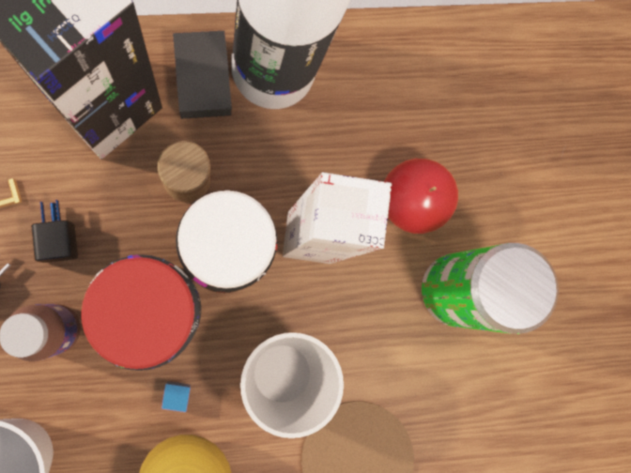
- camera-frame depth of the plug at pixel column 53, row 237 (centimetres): 52.0
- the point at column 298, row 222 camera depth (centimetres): 49.2
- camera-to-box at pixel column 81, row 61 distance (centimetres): 37.8
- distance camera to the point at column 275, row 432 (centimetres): 48.6
